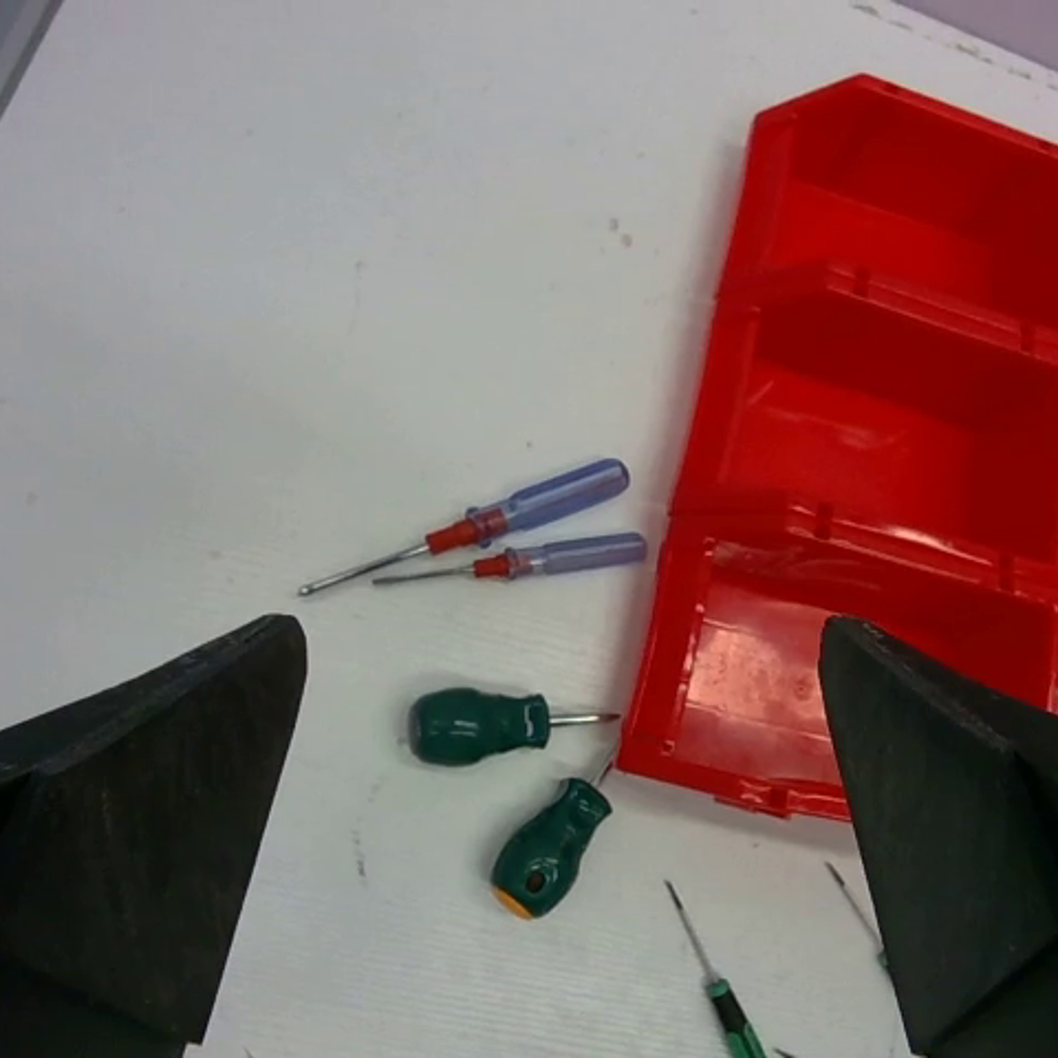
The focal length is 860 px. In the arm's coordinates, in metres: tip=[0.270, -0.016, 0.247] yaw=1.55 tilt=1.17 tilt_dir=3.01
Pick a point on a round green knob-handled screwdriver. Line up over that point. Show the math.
Round green knob-handled screwdriver: pixel (538, 860)
Spot straight below the gripper: (452, 719)
Offset right in the picture ≈ 0.036 m
Offset up in the picture ≈ -0.056 m
Picture right, in the arm's axes = (cos(yaw), sin(yaw)) = (cos(1.55), sin(1.55)) = (0.021, 1.000)
Picture up, in the arm's axes = (-sin(yaw), cos(yaw)) = (-1.000, 0.021)
Move = offset right × picture right + offset up × picture up = 0.036 × (0.021, 1.000) + (-0.056) × (-1.000, 0.021) = (0.057, 0.035) m
Goal = tip + move = (0.270, -0.016) + (0.057, 0.035) = (0.327, 0.019) m
Distance to move = √(0.057² + 0.035²) = 0.067 m
Lined up before the move (within 0.02 m)? 0.067 ≥ 0.02, so no
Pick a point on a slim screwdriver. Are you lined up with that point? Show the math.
Slim screwdriver: pixel (622, 549)
Spot straight below the gripper: (452, 719)
Offset right in the picture ≈ 0.078 m
Offset up in the picture ≈ 0.082 m
Picture right, in the arm's axes = (cos(yaw), sin(yaw)) = (cos(1.55), sin(1.55)) = (0.021, 1.000)
Picture up, in the arm's axes = (-sin(yaw), cos(yaw)) = (-1.000, 0.021)
Move = offset right × picture right + offset up × picture up = 0.078 × (0.021, 1.000) + 0.082 × (-1.000, 0.021) = (-0.080, 0.080) m
Goal = tip + move = (0.270, -0.016) + (-0.080, 0.080) = (0.190, 0.064) m
Distance to move = √((-0.080)² + 0.080²) = 0.113 m
Lined up (within 0.02 m)? 0.113 ≥ 0.02, so no
